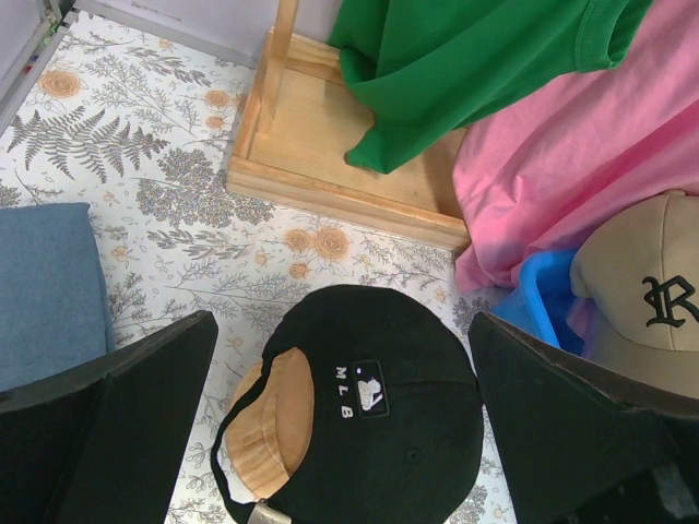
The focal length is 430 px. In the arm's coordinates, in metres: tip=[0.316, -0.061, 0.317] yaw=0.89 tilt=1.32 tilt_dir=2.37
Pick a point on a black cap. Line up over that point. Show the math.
Black cap: at (394, 453)
Spot straight below the gripper: (287, 371)
Gap right in the image ≈ 0.052 m
Gap up in the image ≈ -0.042 m
Image right, in the arm's axes = (cos(yaw), sin(yaw)) = (cos(0.89), sin(0.89)) = (0.629, 0.777)
Image up, in the arm's axes = (-sin(yaw), cos(yaw)) = (-0.777, 0.629)
Move = gap right × image right + gap up × image up = 0.052 × (0.629, 0.777) + (-0.042) × (-0.777, 0.629) = (0.065, 0.014) m
New position = tip + move = (0.316, -0.061) + (0.065, 0.014) = (0.381, -0.047) m
Length of the move = √(0.065² + 0.014²) = 0.066 m
Lined up before the move (within 0.02 m)? 0.066 ≥ 0.02, so no
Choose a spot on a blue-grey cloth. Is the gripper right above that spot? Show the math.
Blue-grey cloth: at (55, 300)
Spot straight below the gripper: (287, 371)
Gap right in the image ≈ -0.179 m
Gap up in the image ≈ 0.084 m
Image right, in the arm's axes = (cos(yaw), sin(yaw)) = (cos(0.89), sin(0.89)) = (0.629, 0.777)
Image up, in the arm's axes = (-sin(yaw), cos(yaw)) = (-0.777, 0.629)
Move = gap right × image right + gap up × image up = -0.179 × (0.629, 0.777) + 0.084 × (-0.777, 0.629) = (-0.178, -0.086) m
New position = tip + move = (0.316, -0.061) + (-0.178, -0.086) = (0.138, -0.147) m
Length of the move = √((-0.178)² + (-0.086)²) = 0.198 m
Lined up (within 0.02 m)? 0.198 ≥ 0.02, so no
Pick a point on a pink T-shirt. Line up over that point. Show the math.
Pink T-shirt: at (597, 142)
Spot straight below the gripper: (287, 371)
Gap right in the image ≈ 0.297 m
Gap up in the image ≈ 0.240 m
Image right, in the arm's axes = (cos(yaw), sin(yaw)) = (cos(0.89), sin(0.89)) = (0.629, 0.777)
Image up, in the arm's axes = (-sin(yaw), cos(yaw)) = (-0.777, 0.629)
Move = gap right × image right + gap up × image up = 0.297 × (0.629, 0.777) + 0.240 × (-0.777, 0.629) = (0.000, 0.382) m
New position = tip + move = (0.316, -0.061) + (0.000, 0.382) = (0.316, 0.321) m
Length of the move = √(0.000² + 0.382²) = 0.382 m
Lined up before the move (within 0.02 m)? 0.382 ≥ 0.02, so no
